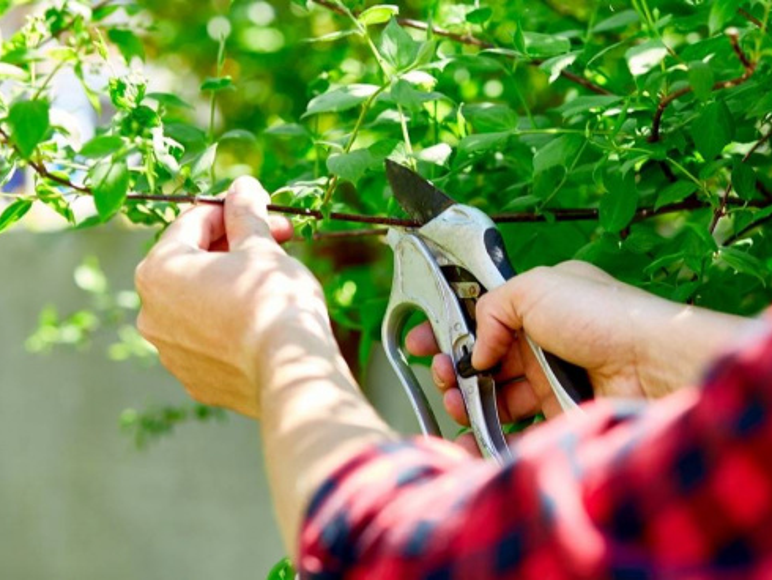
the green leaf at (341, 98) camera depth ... 1.23 metres
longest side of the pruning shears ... 0.19 metres
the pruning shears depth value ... 1.24 metres
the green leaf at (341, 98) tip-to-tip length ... 0.05 metres
